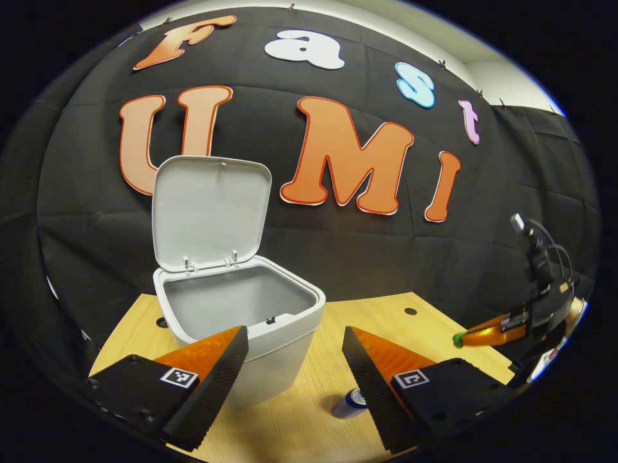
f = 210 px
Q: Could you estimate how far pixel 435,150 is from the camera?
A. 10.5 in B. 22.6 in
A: B
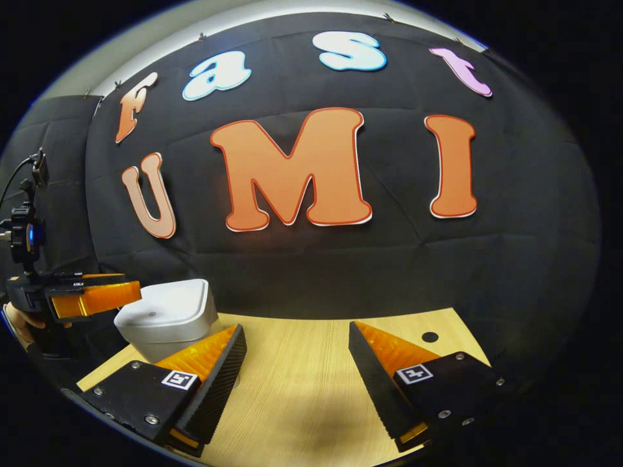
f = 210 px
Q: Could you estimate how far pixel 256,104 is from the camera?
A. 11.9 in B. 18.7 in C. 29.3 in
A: B
